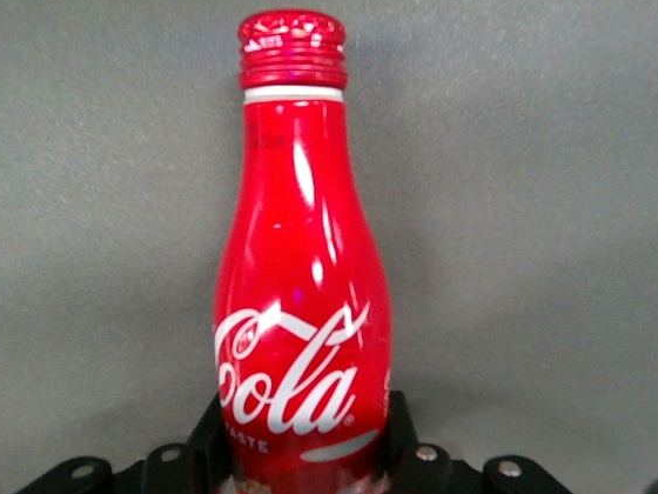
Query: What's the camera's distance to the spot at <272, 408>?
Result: Roughly 108 millimetres
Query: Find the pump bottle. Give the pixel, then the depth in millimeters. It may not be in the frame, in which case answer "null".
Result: null
